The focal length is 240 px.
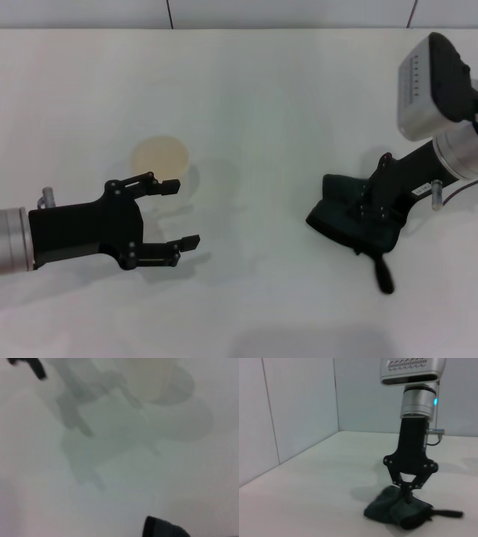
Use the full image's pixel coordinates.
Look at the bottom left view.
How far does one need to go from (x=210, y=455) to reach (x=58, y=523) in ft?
0.58

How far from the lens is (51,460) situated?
0.28m

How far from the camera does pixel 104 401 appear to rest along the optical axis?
32.1 cm

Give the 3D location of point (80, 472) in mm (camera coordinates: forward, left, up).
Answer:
(268, 43, -27)

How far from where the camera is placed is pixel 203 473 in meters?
0.26

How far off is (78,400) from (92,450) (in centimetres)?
8.2

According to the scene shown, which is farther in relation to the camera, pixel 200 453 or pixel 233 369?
pixel 233 369

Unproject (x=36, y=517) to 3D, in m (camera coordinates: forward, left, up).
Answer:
(0.244, 0.082, -0.070)

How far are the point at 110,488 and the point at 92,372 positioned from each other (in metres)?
0.18

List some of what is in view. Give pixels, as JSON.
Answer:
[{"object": "rag", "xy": [165, 534]}]

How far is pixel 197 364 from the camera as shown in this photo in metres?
0.35

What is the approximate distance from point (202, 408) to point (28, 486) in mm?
226

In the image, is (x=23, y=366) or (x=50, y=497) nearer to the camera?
(x=50, y=497)

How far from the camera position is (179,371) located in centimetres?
34.7

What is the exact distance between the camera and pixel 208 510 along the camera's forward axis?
0.24m

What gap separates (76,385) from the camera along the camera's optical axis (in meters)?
0.34

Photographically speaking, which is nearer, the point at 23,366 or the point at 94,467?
the point at 94,467

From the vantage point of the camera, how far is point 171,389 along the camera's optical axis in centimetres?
32.9
